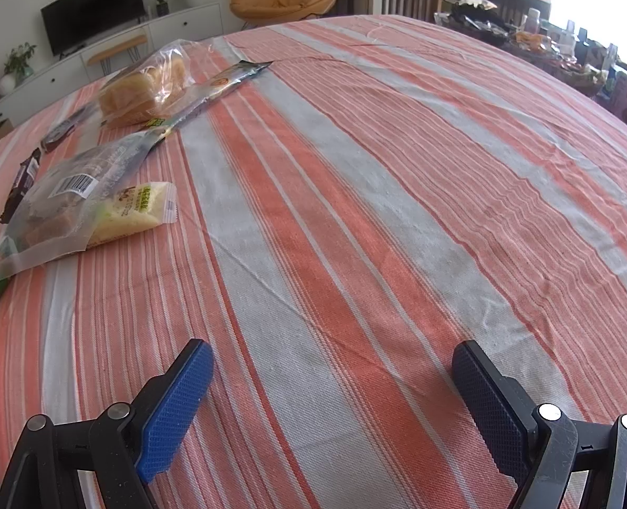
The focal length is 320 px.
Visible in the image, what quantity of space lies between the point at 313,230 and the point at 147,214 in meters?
0.090

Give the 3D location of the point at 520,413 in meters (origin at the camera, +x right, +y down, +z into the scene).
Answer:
(0.053, 0.041, 0.063)

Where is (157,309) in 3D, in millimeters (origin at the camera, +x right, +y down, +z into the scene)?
(-71, 25, 134)

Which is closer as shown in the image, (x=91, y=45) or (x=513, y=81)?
(x=513, y=81)

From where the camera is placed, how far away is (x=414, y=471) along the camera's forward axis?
8.7 cm

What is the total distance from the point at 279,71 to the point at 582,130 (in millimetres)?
333

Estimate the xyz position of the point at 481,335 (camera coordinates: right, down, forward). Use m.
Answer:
(0.068, 0.033, 0.116)

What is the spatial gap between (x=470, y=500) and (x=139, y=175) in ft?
0.852

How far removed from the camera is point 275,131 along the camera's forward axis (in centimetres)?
22.1

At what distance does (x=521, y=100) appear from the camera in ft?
0.865

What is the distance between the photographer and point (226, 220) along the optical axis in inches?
6.55

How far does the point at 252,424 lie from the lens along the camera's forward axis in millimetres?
102

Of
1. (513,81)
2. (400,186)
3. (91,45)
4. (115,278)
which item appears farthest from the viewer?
(91,45)

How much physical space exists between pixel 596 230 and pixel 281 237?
195mm

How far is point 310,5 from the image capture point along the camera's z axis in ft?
4.745

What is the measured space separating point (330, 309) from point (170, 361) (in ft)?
0.229

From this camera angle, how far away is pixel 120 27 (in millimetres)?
1811

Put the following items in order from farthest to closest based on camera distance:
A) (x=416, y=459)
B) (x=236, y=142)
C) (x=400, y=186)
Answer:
(x=236, y=142) > (x=400, y=186) > (x=416, y=459)

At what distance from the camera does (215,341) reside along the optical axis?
0.123m

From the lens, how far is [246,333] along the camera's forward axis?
12.5 cm

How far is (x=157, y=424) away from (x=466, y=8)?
101.6 cm

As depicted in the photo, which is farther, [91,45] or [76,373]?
[91,45]

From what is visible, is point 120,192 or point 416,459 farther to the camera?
point 120,192
